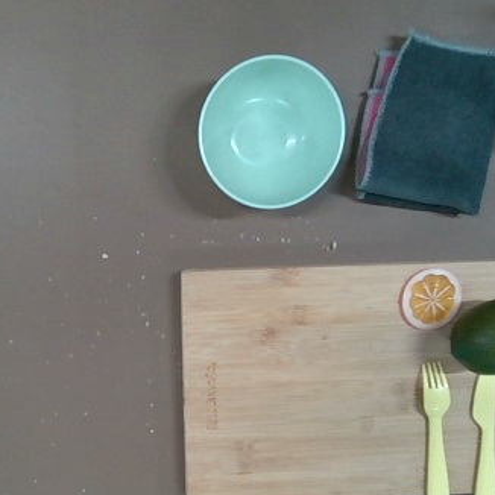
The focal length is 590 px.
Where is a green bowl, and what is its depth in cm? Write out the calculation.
Location: (271, 123)
Opposite edges: (272, 55), (272, 208)
Apparent size = 208 - 55 = 153 px
Real size ≈ 12.2 cm
Distance = focal length * real size / apparent size = 590 * 12.2 / 153 = 47.0 cm
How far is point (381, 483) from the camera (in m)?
0.59
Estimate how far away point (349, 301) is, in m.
0.55
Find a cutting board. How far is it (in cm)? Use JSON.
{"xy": [301, 357], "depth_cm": 55.8}
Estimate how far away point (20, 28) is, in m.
0.50
